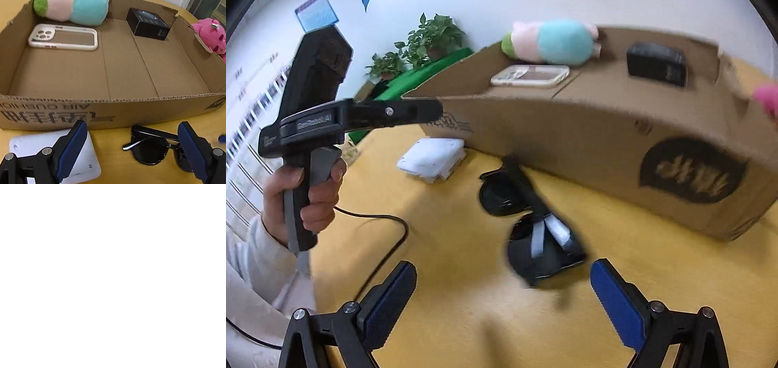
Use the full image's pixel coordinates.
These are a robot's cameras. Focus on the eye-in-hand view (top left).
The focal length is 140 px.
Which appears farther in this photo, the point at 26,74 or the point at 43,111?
the point at 26,74

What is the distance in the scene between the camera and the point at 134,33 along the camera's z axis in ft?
1.138

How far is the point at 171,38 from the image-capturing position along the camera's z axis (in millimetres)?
407

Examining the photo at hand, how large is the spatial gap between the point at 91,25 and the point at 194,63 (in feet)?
0.963

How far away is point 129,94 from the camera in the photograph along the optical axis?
0.234 meters

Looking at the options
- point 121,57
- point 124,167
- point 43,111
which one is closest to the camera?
point 43,111

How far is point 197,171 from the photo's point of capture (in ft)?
0.210

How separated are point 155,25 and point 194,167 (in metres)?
0.347

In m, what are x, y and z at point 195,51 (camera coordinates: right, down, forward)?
(0.229, -0.113, 0.338)

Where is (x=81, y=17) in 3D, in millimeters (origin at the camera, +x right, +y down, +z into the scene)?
(-76, -165, 284)

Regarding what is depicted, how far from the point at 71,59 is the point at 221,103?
0.296 metres

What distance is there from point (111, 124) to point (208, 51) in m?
0.293

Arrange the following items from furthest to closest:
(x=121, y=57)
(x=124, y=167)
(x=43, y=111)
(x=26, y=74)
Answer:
(x=121, y=57) > (x=26, y=74) > (x=124, y=167) > (x=43, y=111)

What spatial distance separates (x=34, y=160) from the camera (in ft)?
0.226

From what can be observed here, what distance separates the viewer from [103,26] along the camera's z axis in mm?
351

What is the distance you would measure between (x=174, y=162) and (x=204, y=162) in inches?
5.75

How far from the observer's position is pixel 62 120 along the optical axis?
14.5 centimetres

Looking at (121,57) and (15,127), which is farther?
(121,57)

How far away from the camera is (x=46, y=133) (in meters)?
0.154

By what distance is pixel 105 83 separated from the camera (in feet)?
0.776

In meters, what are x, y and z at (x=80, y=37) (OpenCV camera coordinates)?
(-0.075, -0.118, 0.292)

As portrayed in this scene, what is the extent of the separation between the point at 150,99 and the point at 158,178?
0.119 m

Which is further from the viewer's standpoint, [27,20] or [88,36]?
[88,36]
